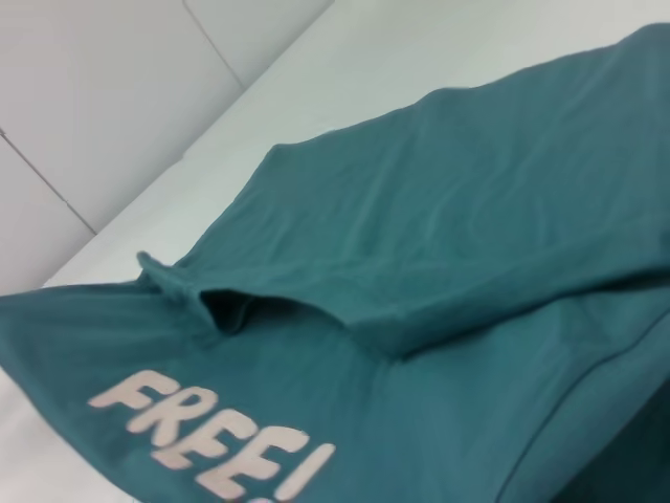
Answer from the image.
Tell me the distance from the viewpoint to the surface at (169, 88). 108.9 centimetres
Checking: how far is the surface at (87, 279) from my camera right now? 81.9 centimetres
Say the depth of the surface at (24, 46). 93.9 centimetres
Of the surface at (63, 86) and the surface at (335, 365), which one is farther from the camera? the surface at (63, 86)
